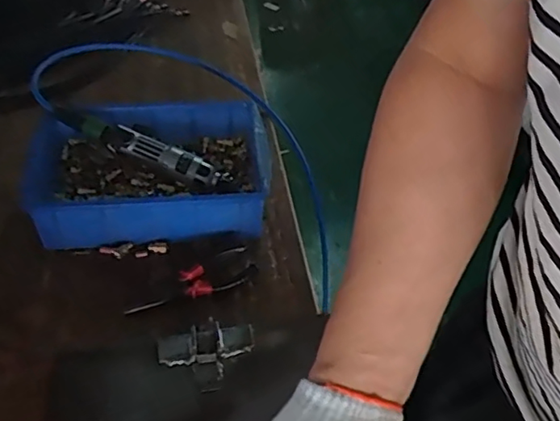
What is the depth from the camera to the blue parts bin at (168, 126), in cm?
77.0
